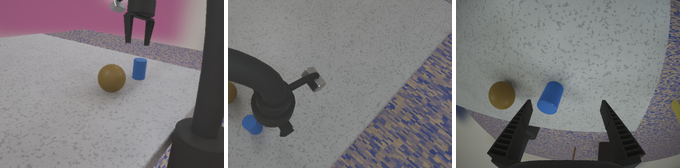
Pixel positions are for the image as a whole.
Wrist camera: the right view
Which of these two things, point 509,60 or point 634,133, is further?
point 634,133

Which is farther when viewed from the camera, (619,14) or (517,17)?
(517,17)

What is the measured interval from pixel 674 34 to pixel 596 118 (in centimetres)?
116.0

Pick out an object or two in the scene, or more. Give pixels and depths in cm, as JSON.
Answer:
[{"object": "cylinder", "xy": [550, 98], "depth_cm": 18.6}, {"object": "ball", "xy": [501, 95], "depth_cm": 20.8}]

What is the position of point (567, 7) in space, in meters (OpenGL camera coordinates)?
(0.000, 0.106, -0.134)

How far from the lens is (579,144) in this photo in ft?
7.646

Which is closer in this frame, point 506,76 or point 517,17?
point 517,17

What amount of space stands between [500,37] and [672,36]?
128.5cm

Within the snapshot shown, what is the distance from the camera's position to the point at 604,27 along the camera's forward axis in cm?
14.2

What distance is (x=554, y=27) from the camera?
0.156 m

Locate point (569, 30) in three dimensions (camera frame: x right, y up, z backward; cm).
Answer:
(0.2, 7.9, -15.6)

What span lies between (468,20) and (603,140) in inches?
95.75

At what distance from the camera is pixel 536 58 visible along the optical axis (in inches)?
7.72

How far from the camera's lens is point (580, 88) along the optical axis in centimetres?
22.1

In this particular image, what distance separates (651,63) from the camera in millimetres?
156

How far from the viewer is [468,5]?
136mm

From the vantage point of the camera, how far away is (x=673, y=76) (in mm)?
921

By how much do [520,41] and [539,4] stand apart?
0.075m
